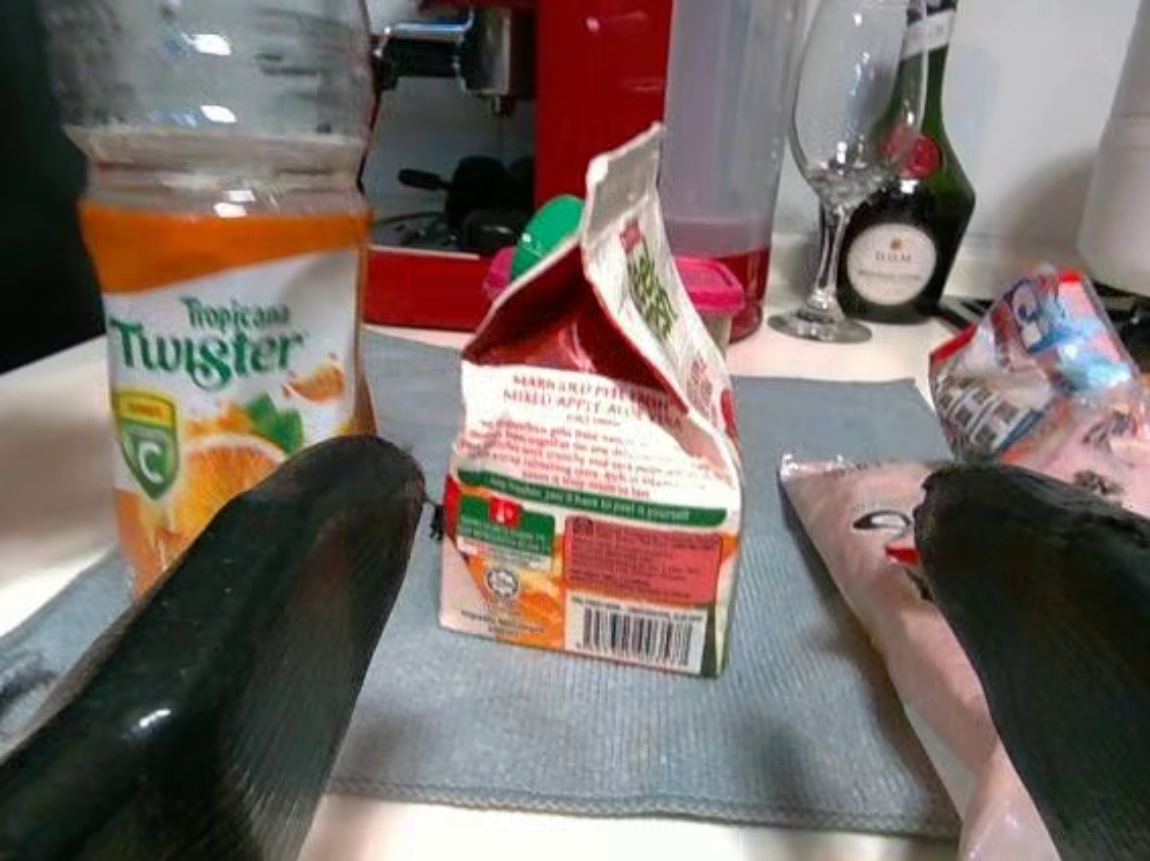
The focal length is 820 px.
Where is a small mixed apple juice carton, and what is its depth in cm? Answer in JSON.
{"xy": [600, 459], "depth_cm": 17.0}
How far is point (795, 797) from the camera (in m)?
0.155
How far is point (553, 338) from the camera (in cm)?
17.0
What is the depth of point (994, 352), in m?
0.214
